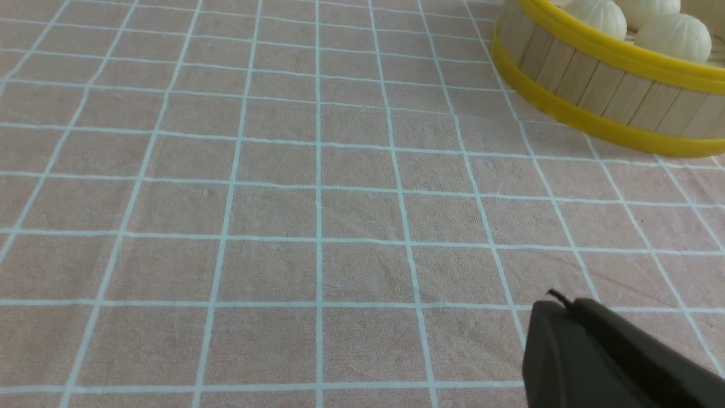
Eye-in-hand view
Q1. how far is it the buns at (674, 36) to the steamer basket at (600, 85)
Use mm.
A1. About 80 mm.

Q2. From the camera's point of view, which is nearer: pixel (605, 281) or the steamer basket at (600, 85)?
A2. Pixel (605, 281).

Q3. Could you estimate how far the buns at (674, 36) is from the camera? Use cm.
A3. About 37.3 cm.

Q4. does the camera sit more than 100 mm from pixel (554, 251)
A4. Yes.

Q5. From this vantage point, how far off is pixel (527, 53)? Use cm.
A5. About 38.3 cm.

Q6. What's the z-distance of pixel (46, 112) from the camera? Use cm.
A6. About 31.0 cm.

